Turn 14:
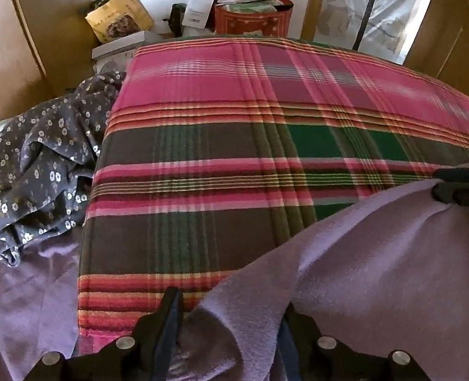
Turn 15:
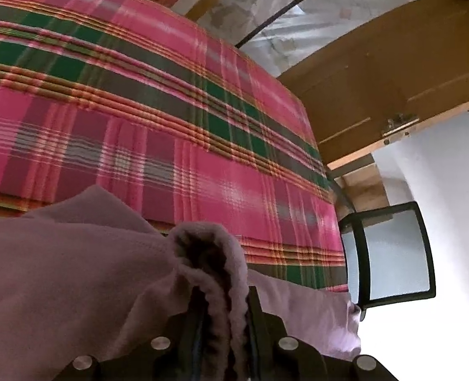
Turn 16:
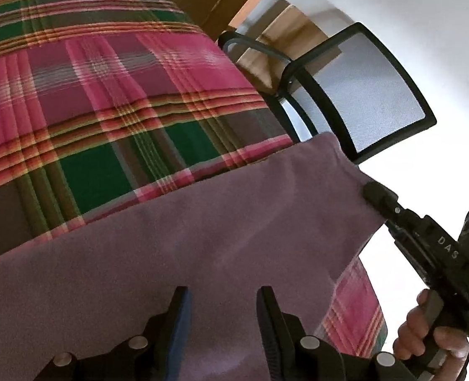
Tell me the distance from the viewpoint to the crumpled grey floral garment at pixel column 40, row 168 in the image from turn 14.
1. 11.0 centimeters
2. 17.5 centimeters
2.
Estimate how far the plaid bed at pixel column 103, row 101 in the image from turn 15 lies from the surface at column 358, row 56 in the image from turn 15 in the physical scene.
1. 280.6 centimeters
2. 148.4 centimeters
2.
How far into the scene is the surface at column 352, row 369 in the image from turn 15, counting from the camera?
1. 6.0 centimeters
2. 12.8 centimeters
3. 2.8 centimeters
1.
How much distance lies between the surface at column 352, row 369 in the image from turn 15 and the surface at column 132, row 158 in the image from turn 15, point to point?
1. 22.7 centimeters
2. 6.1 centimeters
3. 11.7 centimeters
1.
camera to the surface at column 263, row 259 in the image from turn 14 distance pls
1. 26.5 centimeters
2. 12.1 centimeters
2.
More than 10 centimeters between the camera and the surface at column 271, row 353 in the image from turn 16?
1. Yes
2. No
2.
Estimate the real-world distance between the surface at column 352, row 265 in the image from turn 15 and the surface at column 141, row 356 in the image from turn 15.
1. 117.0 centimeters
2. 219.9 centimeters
1.
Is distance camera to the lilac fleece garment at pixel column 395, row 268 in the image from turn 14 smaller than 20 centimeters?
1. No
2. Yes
2.
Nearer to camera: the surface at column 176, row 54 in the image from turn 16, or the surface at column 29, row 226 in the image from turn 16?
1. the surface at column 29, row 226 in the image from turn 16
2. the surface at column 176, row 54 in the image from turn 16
1.
